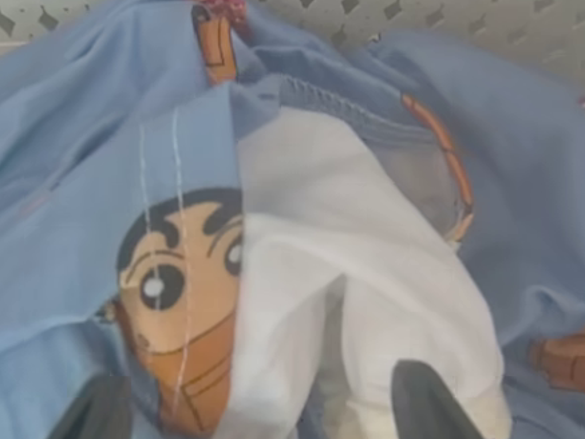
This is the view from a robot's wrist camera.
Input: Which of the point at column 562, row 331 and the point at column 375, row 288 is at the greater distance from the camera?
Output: The point at column 562, row 331.
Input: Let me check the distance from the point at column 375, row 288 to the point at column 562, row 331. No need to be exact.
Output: 6 cm.
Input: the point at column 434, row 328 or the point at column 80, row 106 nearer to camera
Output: The point at column 434, row 328.
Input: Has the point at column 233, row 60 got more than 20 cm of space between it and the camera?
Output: No.
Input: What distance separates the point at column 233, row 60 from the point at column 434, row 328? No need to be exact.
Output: 7 cm.
